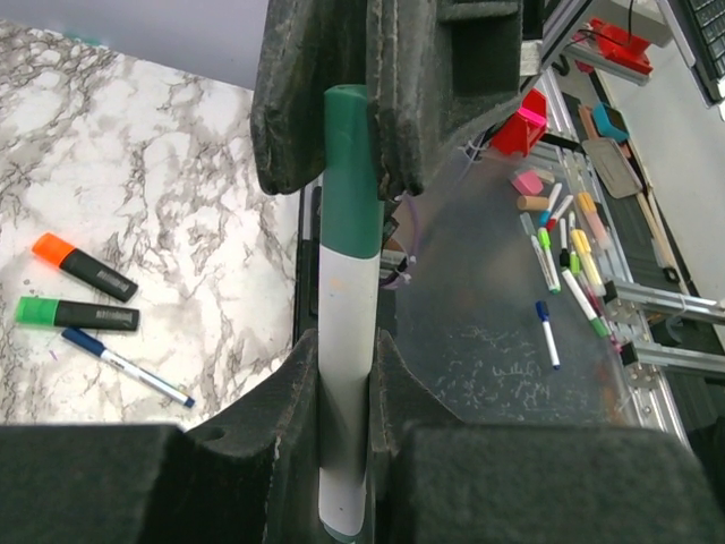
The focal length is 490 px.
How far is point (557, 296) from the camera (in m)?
0.77
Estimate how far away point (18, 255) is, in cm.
49.4
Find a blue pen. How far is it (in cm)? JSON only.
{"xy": [75, 334], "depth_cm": 47.0}
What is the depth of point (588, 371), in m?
0.72
